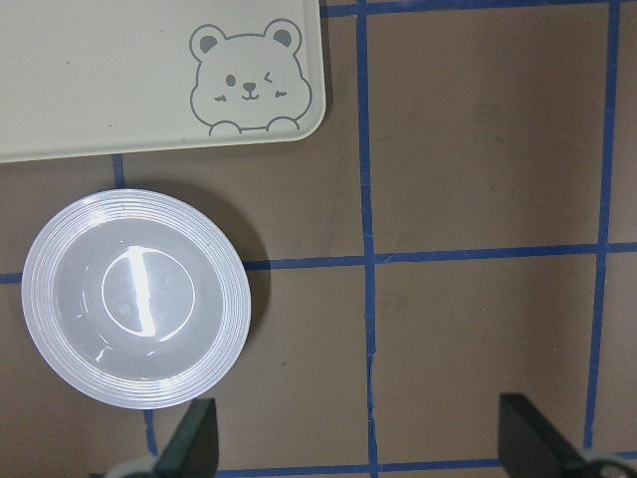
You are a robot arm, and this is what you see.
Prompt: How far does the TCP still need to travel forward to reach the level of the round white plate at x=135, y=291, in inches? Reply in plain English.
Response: Moving straight along its axis, the tool tip reaches the level of the round white plate at x=135, y=291 after 12.3 inches.

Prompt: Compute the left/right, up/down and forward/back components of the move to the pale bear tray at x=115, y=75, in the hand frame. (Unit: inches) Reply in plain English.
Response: The TCP reaches the pale bear tray at x=115, y=75 after a tool-frame translation of 8.2 inches left, 7.4 inches up and 11.6 inches forward.

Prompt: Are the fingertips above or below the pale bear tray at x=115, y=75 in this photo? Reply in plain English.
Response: In the photo, the fingertips are below the pale bear tray at x=115, y=75.

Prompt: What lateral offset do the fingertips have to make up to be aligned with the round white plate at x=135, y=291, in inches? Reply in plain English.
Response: In the left-right direction, the round white plate at x=135, y=291 is displaced from the claw by 8.0 inches left.

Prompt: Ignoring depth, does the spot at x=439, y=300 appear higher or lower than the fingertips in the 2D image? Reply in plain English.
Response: The spot at x=439, y=300 is higher in the 2D image.

